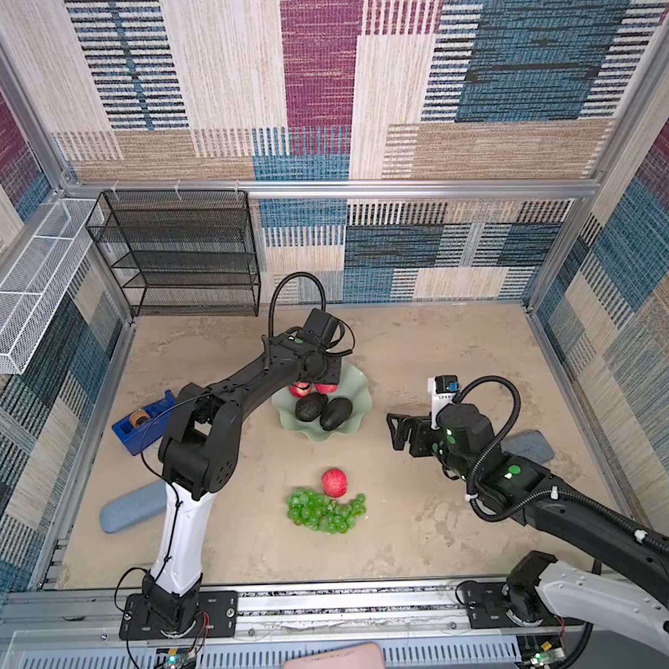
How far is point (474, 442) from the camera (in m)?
0.60
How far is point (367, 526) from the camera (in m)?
0.85
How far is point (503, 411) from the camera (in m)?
1.02
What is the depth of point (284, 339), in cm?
73.9
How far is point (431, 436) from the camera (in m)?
0.72
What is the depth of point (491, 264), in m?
1.19
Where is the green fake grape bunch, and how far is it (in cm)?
(311, 508), 82.7 cm
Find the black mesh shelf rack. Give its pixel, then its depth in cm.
(174, 252), 113.2 cm
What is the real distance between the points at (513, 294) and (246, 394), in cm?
98.7
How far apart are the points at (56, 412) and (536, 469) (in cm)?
93.9
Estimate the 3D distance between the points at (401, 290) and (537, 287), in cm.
38.5
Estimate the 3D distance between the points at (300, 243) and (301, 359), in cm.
50.1
